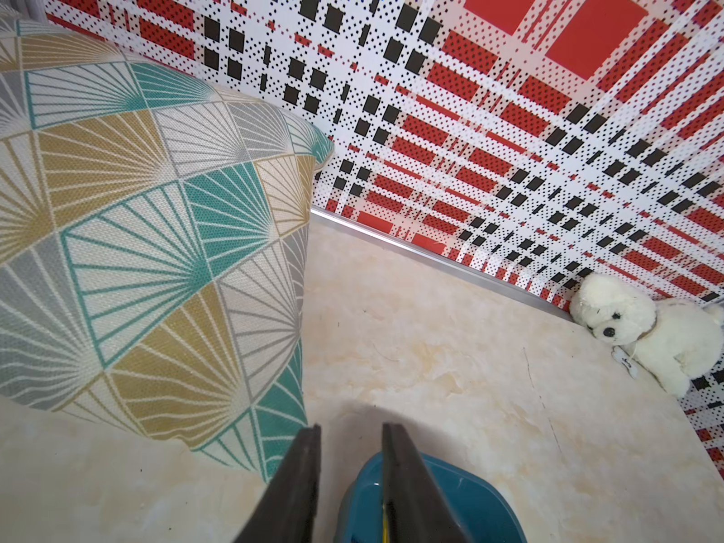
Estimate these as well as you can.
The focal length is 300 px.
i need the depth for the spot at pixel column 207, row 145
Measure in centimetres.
around 24.2 cm
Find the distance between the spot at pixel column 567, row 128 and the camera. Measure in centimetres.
around 43.8 cm
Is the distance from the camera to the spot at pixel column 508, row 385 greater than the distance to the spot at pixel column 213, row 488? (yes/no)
yes
